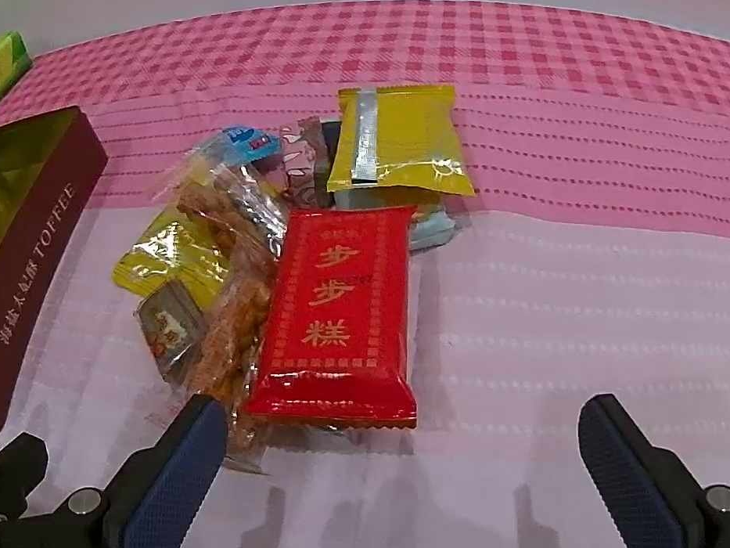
Input: Does the red packet seen at (333, 348) have a width below 2 cm?
Output: no
Input: In the image, is the red packet seen at (333, 348) down or up with respect to the yellow packet seen at (398, 139)?
Output: down
